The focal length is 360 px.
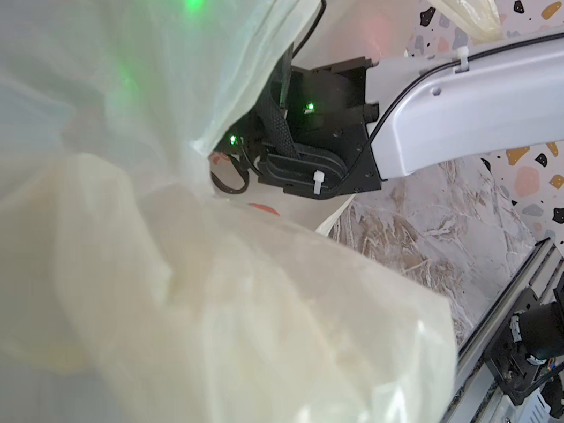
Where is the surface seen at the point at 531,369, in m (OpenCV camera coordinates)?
(0.325, 0.194, 0.423)

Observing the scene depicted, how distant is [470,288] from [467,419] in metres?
0.164

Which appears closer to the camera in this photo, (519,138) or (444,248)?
(519,138)

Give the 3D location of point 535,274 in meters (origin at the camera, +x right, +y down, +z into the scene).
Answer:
(0.456, 0.108, 0.578)

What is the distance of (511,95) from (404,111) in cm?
6.0

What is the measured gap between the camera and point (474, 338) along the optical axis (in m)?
0.433

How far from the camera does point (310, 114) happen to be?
8.82 inches

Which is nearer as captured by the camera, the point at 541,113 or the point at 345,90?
the point at 541,113

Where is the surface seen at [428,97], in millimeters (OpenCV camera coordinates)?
(86, -62, 197)

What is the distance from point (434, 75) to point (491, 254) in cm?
45.3

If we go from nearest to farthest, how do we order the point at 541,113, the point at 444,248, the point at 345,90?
the point at 541,113 < the point at 345,90 < the point at 444,248

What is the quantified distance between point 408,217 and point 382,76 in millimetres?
299

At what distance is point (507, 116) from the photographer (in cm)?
18.6

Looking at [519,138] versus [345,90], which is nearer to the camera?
[519,138]

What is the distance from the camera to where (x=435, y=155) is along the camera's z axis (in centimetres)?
20.8

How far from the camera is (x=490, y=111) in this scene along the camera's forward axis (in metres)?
0.188

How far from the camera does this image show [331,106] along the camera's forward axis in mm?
222

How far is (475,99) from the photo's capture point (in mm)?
187

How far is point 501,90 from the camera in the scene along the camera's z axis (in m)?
0.181

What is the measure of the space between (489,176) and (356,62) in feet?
1.885

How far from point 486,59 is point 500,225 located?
508 millimetres

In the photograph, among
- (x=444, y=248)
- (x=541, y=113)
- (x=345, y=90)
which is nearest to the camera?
(x=541, y=113)

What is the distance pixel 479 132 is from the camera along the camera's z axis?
0.195 metres
